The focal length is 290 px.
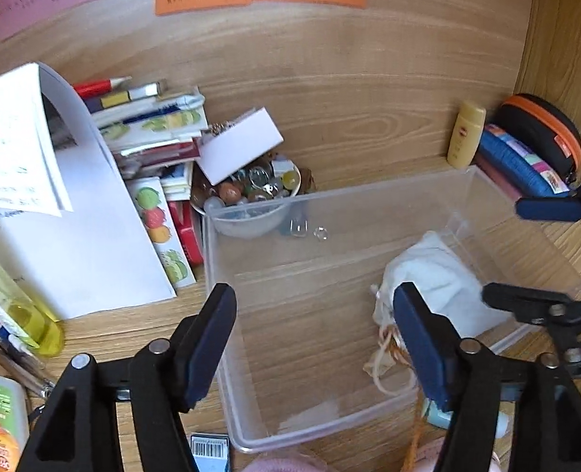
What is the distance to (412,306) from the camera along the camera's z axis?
95mm

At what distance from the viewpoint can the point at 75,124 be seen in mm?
113

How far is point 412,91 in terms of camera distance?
1.037 feet

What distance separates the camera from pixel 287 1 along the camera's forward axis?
20.9 centimetres

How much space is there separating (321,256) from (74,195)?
0.702ft

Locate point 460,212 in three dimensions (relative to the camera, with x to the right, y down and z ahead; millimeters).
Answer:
(181, -23, 275)

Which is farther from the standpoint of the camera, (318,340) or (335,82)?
(335,82)

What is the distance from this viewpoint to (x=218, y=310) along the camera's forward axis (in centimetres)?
10.0

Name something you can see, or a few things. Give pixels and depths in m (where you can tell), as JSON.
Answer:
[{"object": "white drawstring pouch", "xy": [440, 282], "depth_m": 0.178}, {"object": "clear plastic bin", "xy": [269, 248]}, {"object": "yellow tube", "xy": [466, 134], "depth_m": 0.336}]

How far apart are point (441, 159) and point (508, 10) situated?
0.278 m

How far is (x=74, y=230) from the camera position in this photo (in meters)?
0.168

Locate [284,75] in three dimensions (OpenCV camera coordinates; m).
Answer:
(-0.009, -0.161, 0.264)

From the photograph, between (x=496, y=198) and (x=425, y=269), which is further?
(x=496, y=198)

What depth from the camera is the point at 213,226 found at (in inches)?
8.34

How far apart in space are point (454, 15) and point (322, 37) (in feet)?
0.621

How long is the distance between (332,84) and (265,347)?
26.8 cm

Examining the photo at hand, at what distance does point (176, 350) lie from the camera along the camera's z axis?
79 mm

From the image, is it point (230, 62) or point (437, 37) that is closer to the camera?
point (230, 62)
